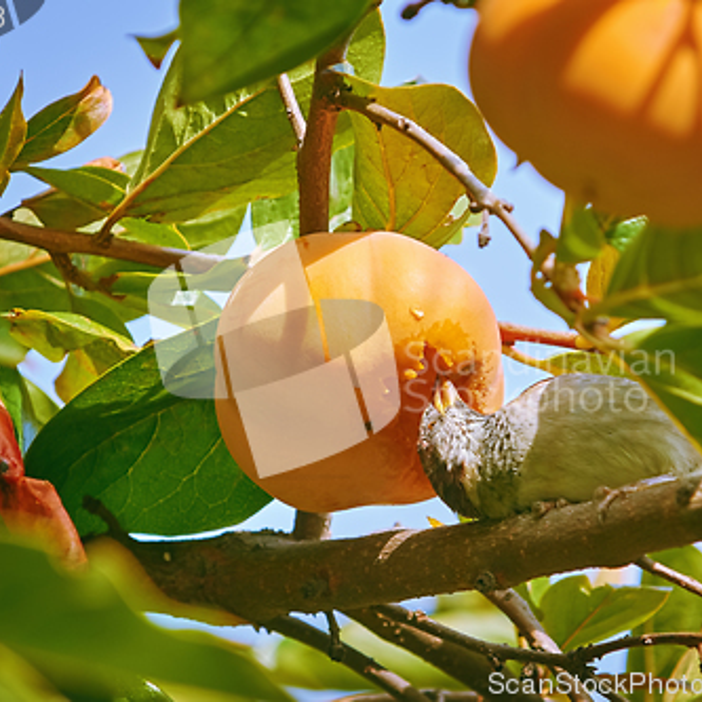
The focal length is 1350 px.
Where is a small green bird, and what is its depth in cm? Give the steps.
Pixel: (549, 445)
Edges: (420, 458), (681, 433)
Apparent size = √((681 − 420)² + (458 − 433)²) = 262 px
Actual size ≈ 7.3 cm
Distance = focal length × actual size / apparent size = 1350 × 7.3 / 262 = 37.6 cm
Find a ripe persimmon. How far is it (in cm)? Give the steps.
Pixel: (348, 365)
Edges: (247, 473), (450, 260)
Apparent size = √((450 − 247)² + (473 − 260)²) = 294 px
Actual size ≈ 8.2 cm
Distance = focal length × actual size / apparent size = 1350 × 8.2 / 294 = 37.7 cm
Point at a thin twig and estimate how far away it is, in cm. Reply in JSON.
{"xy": [574, 656], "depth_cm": 39.2}
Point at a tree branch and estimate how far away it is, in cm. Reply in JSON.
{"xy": [435, 555], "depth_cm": 37.8}
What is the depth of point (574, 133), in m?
0.27
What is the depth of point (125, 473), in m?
0.46
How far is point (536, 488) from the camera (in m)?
0.37
